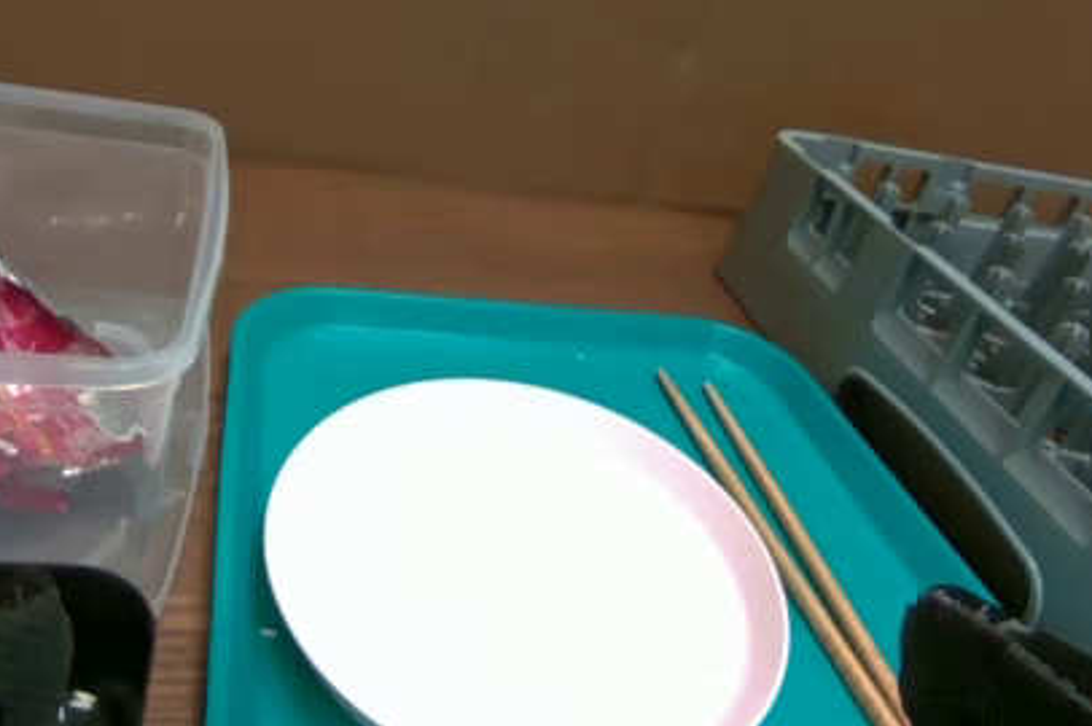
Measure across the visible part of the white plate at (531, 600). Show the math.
True size ≈ 18.2 cm
Opposite edges: (273, 584), (778, 584)
Size in pixels = 778 - 273 = 505 px
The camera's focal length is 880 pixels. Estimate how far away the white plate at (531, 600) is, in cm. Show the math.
Distance from the camera = focal length × true size / size in pixels = 880 × 18.2 / 505 = 31.7 cm
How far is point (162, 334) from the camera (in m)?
0.386
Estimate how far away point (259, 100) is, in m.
0.575
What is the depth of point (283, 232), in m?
0.518
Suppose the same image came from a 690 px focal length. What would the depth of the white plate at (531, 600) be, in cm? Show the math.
Distance from the camera = focal length × true size / size in pixels = 690 × 18.2 / 505 = 24.9 cm
